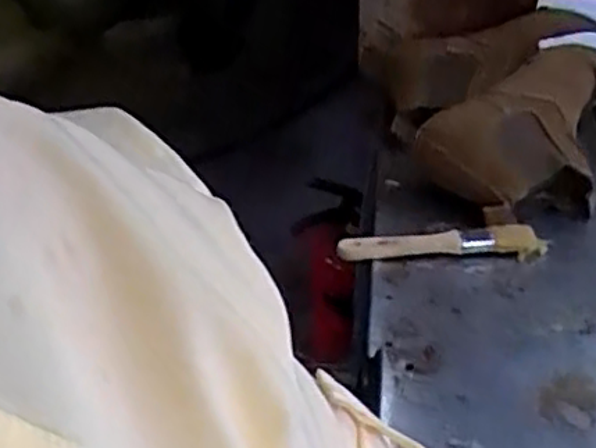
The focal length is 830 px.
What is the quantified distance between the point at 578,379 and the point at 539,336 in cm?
6.9

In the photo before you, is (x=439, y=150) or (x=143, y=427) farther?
(x=439, y=150)

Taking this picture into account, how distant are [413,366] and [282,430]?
39.5cm

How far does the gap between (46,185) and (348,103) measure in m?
0.954

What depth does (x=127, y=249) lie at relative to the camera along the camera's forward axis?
0.666 ft

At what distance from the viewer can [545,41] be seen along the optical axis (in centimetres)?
95.8

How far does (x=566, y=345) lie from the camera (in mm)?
593

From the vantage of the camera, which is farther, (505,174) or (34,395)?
(505,174)

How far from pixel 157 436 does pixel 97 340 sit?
0.086 feet

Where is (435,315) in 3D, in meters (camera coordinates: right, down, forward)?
(0.110, 0.073, 0.669)

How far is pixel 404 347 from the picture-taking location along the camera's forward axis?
0.622 metres

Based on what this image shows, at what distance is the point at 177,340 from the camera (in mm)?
198

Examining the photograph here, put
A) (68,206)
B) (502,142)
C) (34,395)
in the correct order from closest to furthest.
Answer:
(34,395) → (68,206) → (502,142)

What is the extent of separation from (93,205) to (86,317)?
3.0 centimetres

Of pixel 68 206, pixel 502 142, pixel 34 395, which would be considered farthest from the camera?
pixel 502 142

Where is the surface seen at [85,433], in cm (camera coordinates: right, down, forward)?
(-4.7, 4.6, 18.2)

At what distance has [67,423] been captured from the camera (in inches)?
7.15

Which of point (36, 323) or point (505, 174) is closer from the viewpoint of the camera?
point (36, 323)

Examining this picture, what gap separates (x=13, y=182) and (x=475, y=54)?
0.844m

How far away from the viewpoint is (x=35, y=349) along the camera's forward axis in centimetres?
18.5

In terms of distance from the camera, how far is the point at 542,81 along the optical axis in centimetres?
80.7

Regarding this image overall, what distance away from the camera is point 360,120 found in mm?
1109

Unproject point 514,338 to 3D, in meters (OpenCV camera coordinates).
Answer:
(0.161, 0.085, 0.623)
